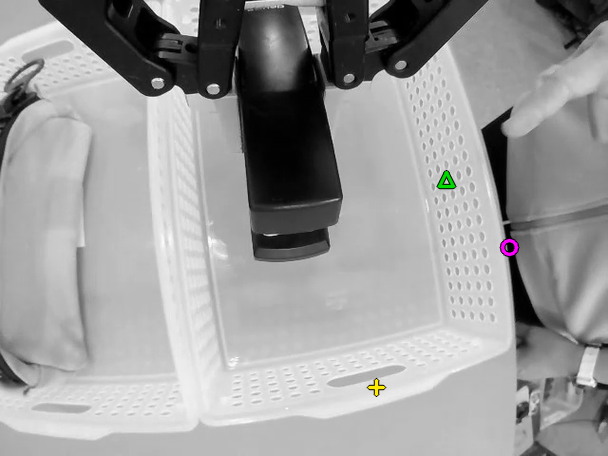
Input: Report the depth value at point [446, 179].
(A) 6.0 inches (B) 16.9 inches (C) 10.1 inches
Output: (C)
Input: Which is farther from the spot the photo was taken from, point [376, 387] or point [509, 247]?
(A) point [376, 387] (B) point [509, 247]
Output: (B)
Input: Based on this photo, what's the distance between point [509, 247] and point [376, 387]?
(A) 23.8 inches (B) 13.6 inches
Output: (B)
